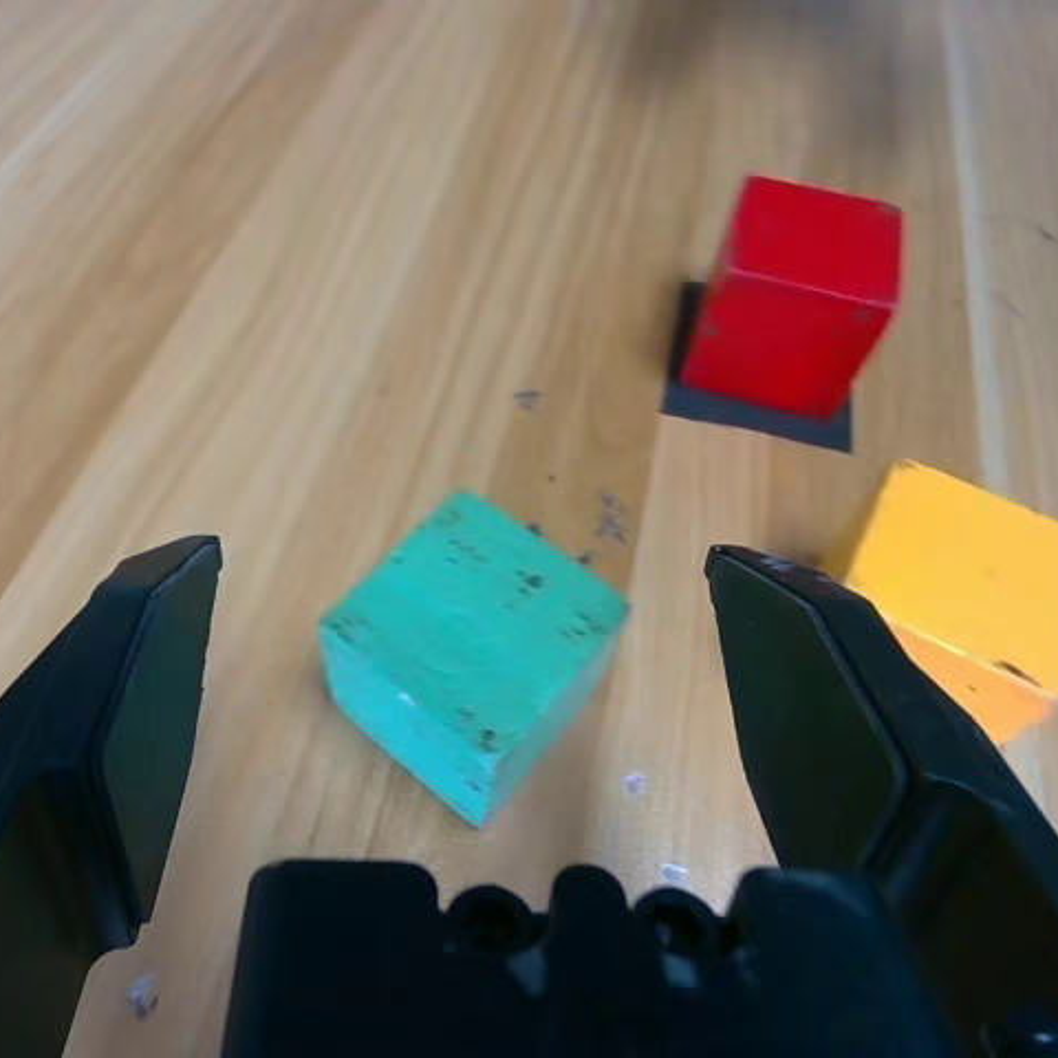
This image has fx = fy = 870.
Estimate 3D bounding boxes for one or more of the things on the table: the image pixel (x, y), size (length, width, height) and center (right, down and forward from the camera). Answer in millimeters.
1. green cube: [474, 642]; [42, 42, 41]; [-11, 28, 169] mm

